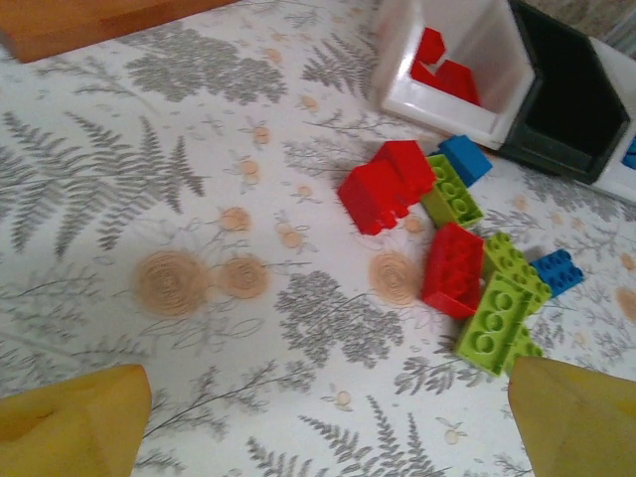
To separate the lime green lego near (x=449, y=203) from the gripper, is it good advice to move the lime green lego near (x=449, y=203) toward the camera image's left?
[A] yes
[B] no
B
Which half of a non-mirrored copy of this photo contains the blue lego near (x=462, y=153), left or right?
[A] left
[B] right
B
